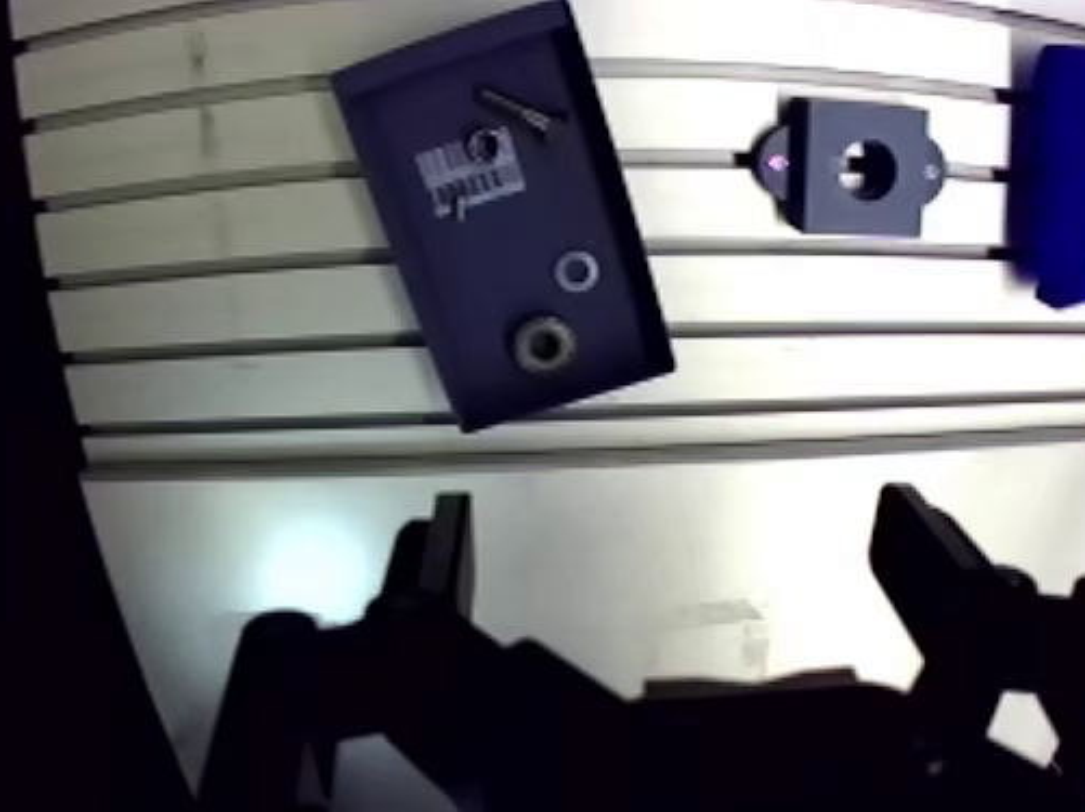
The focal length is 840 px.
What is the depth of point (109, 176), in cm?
42.6
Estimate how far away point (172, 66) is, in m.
0.404
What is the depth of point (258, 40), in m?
0.401
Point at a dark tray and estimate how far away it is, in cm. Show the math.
Position in the image: (503, 211)
Endpoints: (395, 256), (623, 180)
Span in pixels = sqrt((623 - 395)^2 + (256 - 180)^2) = 240 px
True span ≈ 12.7 cm
Distance = focal length * true span / span in pixels = 840 * 12.7 / 240 = 44.5 cm
